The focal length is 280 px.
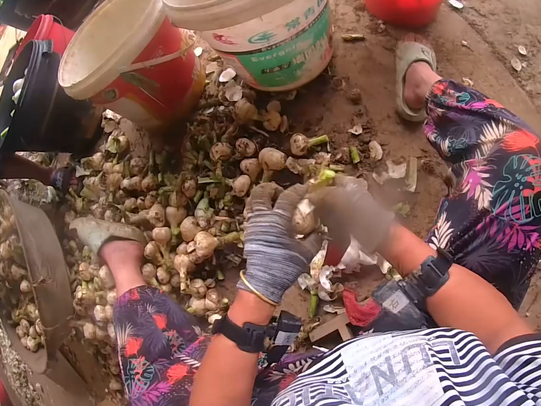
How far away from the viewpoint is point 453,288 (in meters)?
0.251

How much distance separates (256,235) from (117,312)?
0.421 meters

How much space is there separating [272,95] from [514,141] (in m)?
0.577

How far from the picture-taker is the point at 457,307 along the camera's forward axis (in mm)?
243

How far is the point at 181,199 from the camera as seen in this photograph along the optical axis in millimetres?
714

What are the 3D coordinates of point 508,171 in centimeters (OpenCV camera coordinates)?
(25.3, -4.3, 22.5)

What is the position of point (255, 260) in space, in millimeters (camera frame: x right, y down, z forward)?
(-19, 68, 337)

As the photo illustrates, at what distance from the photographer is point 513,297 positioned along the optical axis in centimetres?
23.7

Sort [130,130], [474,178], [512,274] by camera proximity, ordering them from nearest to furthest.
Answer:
[512,274] → [474,178] → [130,130]

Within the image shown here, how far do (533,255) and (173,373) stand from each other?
22.78 inches

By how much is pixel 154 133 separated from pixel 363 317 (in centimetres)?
77.2

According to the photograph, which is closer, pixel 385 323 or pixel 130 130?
pixel 385 323

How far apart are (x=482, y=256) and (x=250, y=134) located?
58.1 centimetres

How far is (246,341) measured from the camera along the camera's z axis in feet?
1.000

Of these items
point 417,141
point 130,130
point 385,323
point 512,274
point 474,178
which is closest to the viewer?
point 512,274

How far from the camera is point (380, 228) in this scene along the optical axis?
30.5 centimetres

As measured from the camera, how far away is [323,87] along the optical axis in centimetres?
65.4

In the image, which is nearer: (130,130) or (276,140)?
(276,140)

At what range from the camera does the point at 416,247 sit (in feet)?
0.954

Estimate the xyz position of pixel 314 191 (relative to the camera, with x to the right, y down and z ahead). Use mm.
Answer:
(57, -15, 365)

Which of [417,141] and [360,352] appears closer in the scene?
[360,352]

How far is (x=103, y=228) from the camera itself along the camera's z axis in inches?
25.77

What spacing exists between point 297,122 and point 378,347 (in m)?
0.549
